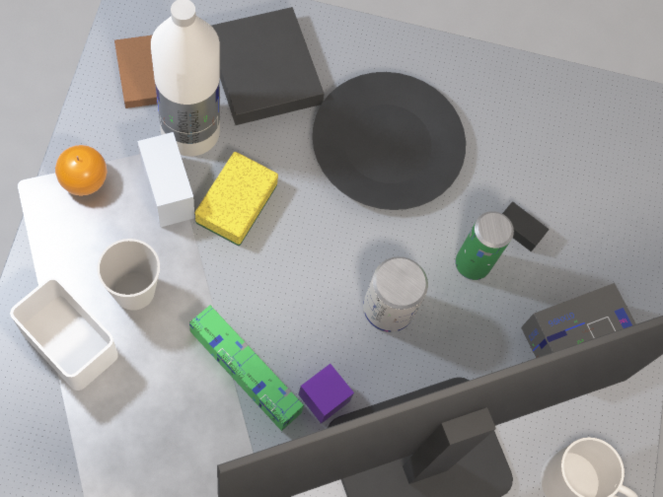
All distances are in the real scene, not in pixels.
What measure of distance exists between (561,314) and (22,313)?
72.8 cm

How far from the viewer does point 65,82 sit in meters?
2.445

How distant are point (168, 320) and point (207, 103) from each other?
1.000ft

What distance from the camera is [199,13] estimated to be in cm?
163.9

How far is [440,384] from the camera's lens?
144.5cm

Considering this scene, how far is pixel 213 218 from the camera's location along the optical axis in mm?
1473

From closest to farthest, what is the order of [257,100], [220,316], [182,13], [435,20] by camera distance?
[182,13] < [220,316] < [257,100] < [435,20]

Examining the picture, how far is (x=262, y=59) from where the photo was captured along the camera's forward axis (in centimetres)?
158.0

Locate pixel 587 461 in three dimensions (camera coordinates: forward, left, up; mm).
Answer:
(1432, -347, -288)

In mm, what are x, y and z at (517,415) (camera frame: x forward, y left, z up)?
(1337, -236, -212)

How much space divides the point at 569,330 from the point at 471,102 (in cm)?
40.4

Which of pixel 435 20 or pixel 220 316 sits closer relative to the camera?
pixel 220 316

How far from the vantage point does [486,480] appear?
1.402m

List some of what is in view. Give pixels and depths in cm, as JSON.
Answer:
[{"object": "box", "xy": [266, 66], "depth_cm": 157.6}, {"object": "can", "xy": [483, 245], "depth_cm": 139.9}, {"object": "bin", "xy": [65, 333], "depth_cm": 142.6}]

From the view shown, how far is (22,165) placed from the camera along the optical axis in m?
2.357

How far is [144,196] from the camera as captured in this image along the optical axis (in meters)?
1.515

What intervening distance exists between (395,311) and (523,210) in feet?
0.927

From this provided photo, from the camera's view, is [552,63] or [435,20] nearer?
[552,63]
